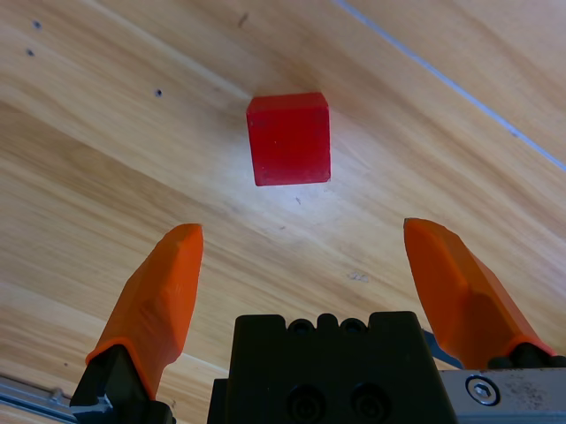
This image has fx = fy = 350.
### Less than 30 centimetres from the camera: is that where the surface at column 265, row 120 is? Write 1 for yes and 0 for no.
1

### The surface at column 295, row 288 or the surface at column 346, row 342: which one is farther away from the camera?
surface at column 295, row 288

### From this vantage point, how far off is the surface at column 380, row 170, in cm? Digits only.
22

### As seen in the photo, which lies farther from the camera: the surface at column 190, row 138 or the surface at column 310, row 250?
surface at column 310, row 250

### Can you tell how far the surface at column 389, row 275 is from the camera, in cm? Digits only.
26

